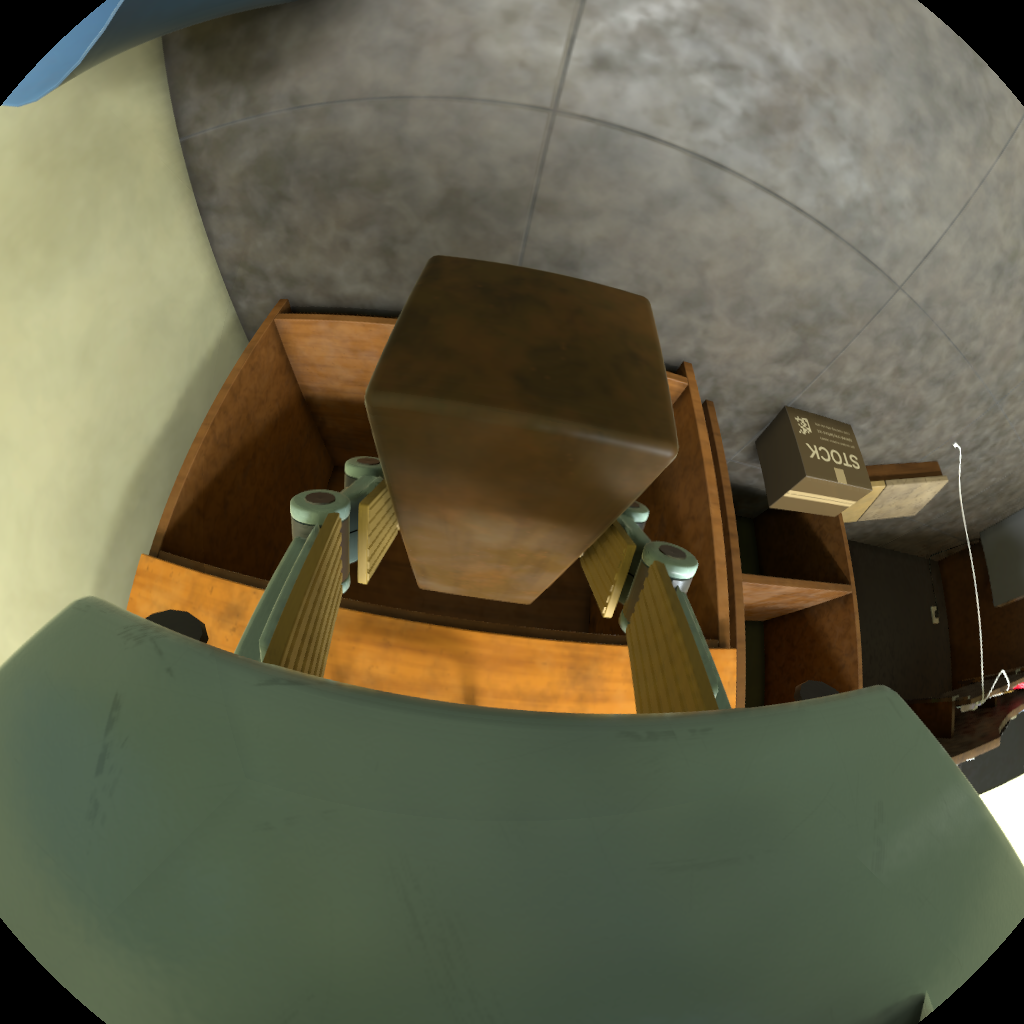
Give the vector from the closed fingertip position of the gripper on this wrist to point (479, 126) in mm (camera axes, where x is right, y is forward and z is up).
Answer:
(-27, 82, 415)

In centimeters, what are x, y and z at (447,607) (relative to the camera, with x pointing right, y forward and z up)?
(-13.9, 82.6, -20.6)

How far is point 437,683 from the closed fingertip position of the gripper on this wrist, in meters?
0.207

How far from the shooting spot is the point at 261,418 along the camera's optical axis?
0.534m

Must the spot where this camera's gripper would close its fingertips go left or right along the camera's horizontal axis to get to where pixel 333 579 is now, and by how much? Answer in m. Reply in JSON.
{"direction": "left", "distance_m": 0.044}

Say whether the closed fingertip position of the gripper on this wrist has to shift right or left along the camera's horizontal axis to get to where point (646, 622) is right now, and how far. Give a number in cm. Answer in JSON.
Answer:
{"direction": "right", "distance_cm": 5.1}

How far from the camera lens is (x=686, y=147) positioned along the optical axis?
0.885 ft

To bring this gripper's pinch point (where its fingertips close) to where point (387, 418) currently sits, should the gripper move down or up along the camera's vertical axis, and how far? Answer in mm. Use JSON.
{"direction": "up", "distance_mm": 18}

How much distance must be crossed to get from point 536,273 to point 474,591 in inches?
7.86

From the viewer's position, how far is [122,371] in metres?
0.308

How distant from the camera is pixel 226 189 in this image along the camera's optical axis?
1.017ft

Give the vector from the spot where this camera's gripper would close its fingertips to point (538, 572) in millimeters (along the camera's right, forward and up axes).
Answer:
(23, 5, -38)

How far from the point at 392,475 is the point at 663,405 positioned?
0.086 meters

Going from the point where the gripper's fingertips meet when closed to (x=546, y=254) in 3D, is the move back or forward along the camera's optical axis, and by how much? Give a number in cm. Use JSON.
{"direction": "forward", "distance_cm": 24.2}

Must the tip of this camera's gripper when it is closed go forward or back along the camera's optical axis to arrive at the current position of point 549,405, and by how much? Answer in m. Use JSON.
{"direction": "back", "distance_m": 0.104}

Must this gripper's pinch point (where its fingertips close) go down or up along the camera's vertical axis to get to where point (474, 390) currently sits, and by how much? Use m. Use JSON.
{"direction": "up", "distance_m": 0.024}

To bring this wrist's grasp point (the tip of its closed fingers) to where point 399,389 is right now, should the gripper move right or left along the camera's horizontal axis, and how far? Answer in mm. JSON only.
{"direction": "left", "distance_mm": 19}

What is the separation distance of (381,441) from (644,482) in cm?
7.7

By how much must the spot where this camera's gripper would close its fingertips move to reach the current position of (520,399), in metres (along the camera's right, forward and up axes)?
(0.011, -0.105, 0.022)

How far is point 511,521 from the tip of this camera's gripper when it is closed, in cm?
5.4
